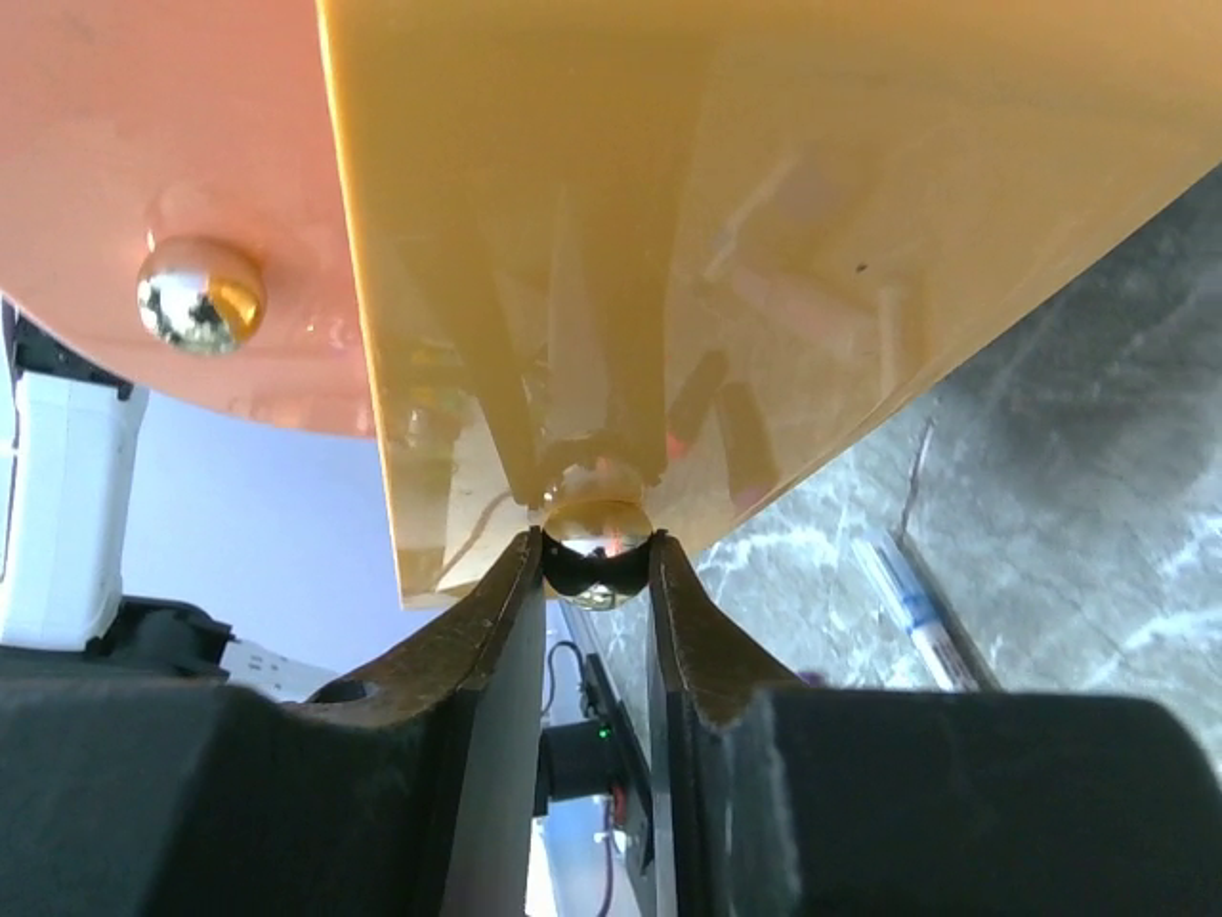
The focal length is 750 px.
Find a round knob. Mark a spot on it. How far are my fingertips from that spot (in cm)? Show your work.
Where the fingertips would meet: pixel (598, 548), depth: about 14.9 cm
Round knob: pixel (201, 297), depth: about 14.6 cm
Forward = object depth - fingertip depth = 14.6 - 14.9 = -0.3 cm
Right of the fingertips: about -7.8 cm
Down from the fingertips: about -4.9 cm
Total distance = sqrt(forward^2 + right^2 + down^2) = sqrt((-0.3)^2 + (-7.8)^2 + (-4.9)^2) = 9.2 cm
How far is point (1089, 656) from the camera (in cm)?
20.0
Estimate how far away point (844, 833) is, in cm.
3.0
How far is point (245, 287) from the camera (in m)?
0.150
